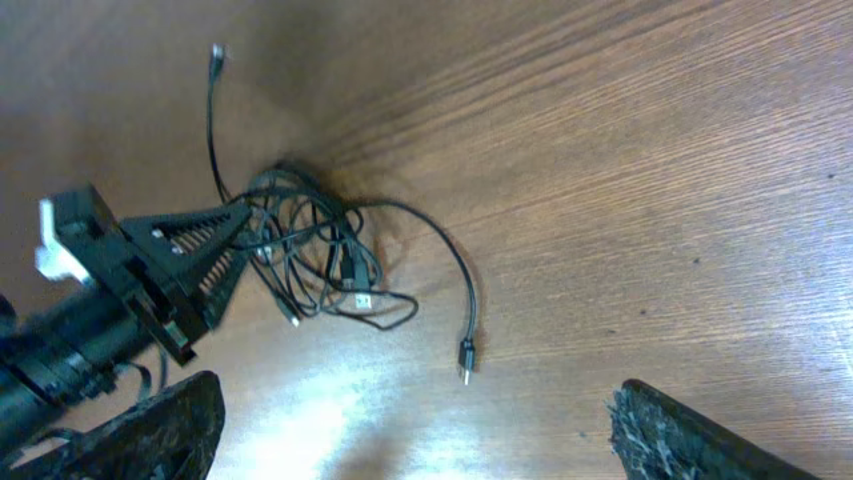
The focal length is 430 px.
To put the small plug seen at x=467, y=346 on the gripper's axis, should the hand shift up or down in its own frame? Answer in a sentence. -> Move the gripper down.
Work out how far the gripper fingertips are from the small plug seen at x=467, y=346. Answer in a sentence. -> I estimate 23.9 centimeters.
